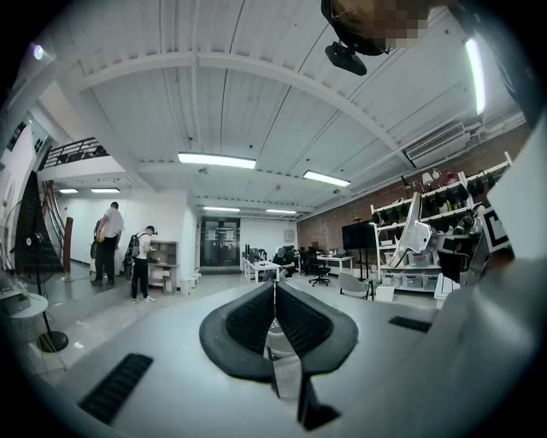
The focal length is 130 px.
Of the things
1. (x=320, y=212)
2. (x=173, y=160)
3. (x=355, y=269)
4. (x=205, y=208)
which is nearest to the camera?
(x=173, y=160)

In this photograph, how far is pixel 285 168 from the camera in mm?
2757

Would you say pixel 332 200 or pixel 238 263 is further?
pixel 238 263

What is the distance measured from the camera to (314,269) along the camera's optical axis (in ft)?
11.46

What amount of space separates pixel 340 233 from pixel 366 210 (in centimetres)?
119.4

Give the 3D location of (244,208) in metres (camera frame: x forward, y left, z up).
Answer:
(5.120, 1.196, 0.365)

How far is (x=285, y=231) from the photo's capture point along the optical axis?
624.4cm

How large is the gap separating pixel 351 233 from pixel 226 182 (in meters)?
3.79

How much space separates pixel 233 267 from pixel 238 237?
4.529 ft

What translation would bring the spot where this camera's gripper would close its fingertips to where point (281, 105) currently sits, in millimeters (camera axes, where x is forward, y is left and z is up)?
(1228, -84, 1480)

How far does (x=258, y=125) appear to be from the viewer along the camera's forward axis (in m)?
1.63

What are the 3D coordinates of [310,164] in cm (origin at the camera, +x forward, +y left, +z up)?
(263.2, -78.8, 114.7)

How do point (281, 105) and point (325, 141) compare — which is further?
point (325, 141)

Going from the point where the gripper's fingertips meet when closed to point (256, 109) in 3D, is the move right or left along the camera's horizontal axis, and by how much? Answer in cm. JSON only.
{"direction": "left", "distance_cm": 23.7}

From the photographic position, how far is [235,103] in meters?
1.25

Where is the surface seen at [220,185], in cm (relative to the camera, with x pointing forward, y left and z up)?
(333.6, 147.0, 88.4)

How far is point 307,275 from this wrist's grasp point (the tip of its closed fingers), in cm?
513.0

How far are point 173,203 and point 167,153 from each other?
1.64 metres

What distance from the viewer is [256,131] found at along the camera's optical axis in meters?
1.74

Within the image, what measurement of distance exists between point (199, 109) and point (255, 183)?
2.27 metres

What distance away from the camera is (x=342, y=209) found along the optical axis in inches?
164.23

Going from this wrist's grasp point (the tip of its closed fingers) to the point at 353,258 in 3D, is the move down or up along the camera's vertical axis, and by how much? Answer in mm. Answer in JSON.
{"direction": "down", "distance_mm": 1226}

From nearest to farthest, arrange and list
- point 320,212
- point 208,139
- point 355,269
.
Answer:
point 208,139 < point 355,269 < point 320,212

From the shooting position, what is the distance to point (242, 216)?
5.79 meters

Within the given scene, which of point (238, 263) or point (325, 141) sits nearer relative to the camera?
point (325, 141)

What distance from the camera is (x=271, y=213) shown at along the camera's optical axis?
18.606 ft

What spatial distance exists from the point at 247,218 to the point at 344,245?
412.7cm
